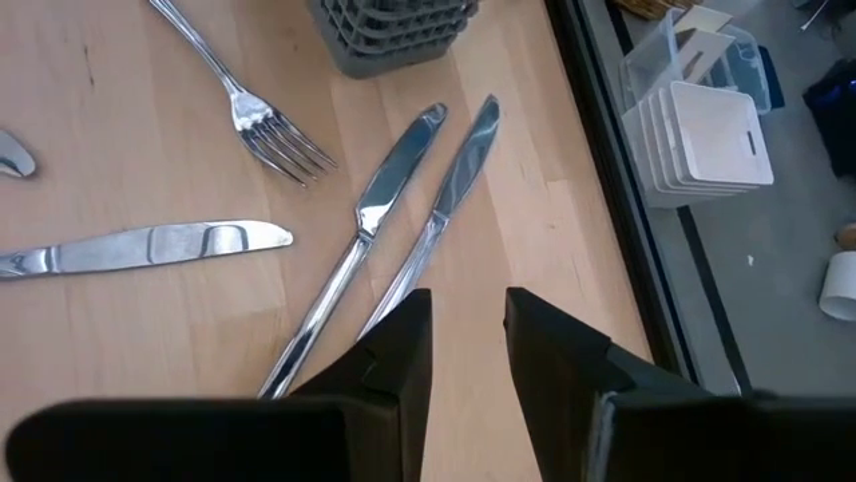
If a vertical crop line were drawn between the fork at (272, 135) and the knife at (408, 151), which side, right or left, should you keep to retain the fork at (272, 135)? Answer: Left
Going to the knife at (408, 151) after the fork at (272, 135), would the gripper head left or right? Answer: Right
